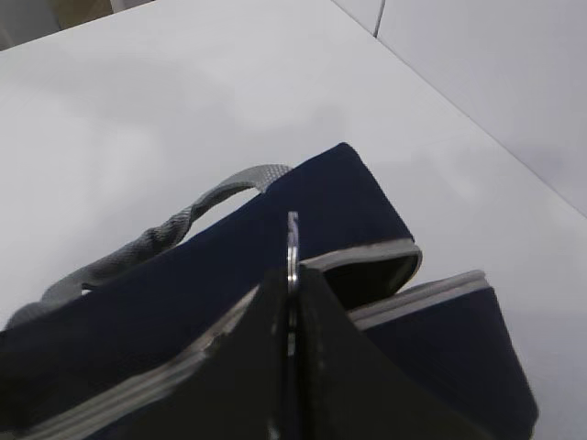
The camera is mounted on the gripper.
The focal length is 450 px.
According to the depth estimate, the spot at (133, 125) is 486mm from the camera.
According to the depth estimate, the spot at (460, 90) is 513mm from the camera.
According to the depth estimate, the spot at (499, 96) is 473mm from the camera.
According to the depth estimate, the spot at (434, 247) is 433mm from the camera.
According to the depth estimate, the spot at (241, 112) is 516mm from the camera.
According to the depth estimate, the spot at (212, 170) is 466mm from the camera.
